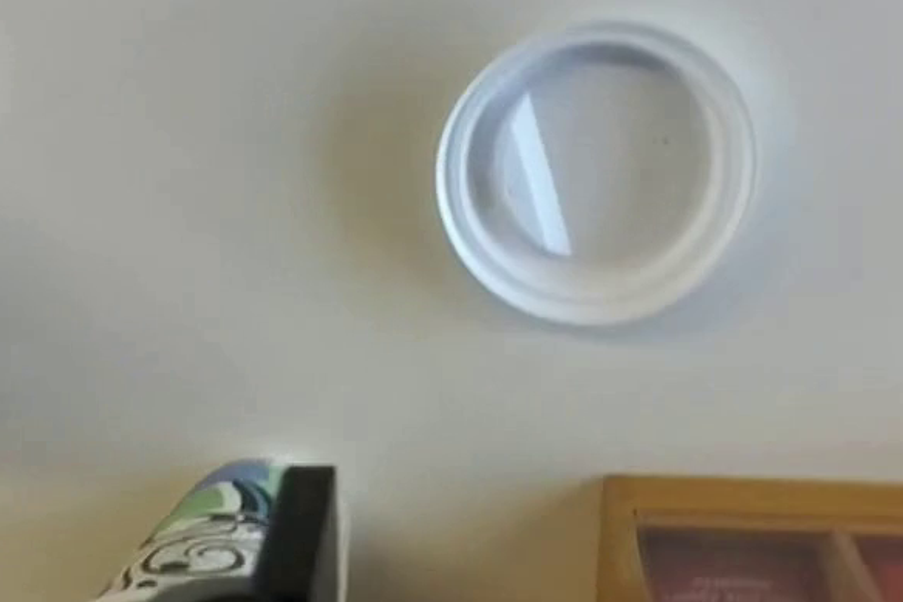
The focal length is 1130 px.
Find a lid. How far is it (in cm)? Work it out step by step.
Location: (599, 129)
Opposite edges: (438, 174), (753, 174)
Size in pixels = 753 - 438 = 315 px
Real size ≈ 9.6 cm
Distance from the camera = focal length × real size / size in pixels = 1130 × 9.6 / 315 = 34.4 cm
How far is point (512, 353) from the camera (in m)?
0.380
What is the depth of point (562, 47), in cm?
33.7
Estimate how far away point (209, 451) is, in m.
0.403
